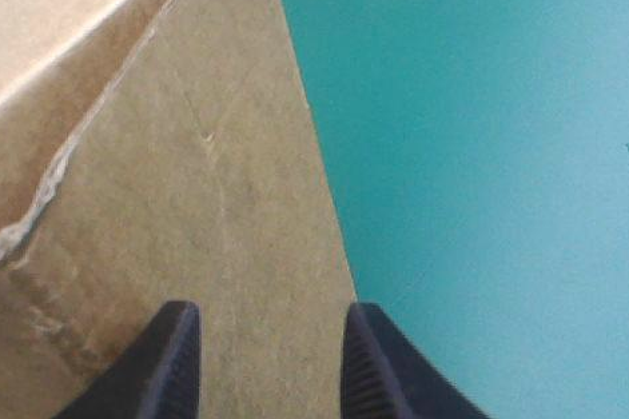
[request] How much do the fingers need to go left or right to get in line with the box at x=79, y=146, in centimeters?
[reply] 2.9 centimeters left, approximately.
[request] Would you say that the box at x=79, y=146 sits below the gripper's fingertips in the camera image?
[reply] No.
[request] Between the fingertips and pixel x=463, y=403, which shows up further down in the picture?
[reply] In the picture, pixel x=463, y=403 appears further down.
